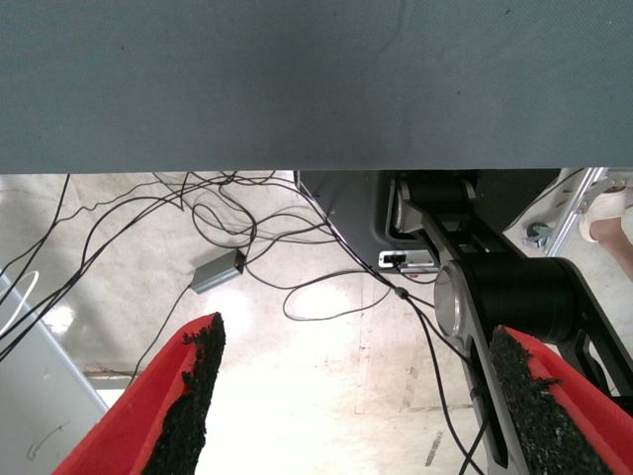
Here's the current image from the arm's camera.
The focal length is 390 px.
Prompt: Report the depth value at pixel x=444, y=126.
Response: 0.201 m

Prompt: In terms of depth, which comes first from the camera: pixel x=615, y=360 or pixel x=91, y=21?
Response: pixel x=91, y=21

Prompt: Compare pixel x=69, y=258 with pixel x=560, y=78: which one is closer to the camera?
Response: pixel x=560, y=78

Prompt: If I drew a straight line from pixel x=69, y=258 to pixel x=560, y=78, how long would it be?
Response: 1.649 m

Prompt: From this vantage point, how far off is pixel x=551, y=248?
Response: 1.312 m

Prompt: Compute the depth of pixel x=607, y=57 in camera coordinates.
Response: 0.181 m

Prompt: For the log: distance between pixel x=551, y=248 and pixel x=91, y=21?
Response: 1.454 m

